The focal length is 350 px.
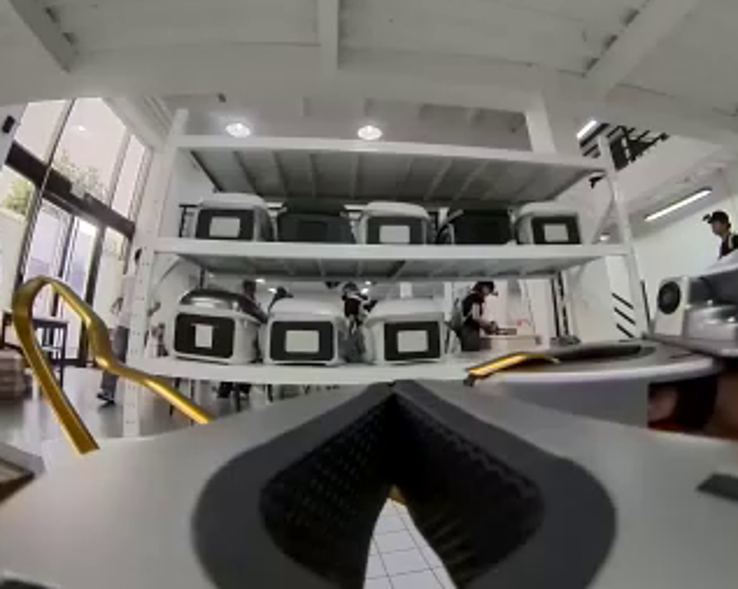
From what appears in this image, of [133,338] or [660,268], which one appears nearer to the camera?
[133,338]

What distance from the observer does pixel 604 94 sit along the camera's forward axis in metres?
1.911

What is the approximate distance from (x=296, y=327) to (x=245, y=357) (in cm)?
20.9

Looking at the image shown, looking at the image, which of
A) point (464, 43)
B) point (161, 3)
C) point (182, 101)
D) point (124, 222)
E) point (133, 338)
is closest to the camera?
point (133, 338)

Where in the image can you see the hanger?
[36,355]

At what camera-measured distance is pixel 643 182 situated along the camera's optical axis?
3.906 metres

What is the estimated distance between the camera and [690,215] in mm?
4047

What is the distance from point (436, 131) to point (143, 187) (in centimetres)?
492.6

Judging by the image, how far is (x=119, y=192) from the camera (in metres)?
4.743

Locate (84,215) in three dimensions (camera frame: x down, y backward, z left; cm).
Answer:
(-92.8, -409.8, 401.4)

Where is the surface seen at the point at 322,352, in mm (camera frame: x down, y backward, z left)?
(208, -1256, 163)

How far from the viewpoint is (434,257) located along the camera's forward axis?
48.84 inches

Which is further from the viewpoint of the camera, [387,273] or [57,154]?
[57,154]

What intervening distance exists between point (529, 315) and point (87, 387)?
508.8 centimetres

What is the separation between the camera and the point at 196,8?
4.690 ft

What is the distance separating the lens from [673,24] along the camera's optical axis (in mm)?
1168

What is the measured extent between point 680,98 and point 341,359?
3.311m

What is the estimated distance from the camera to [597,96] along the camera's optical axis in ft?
6.453
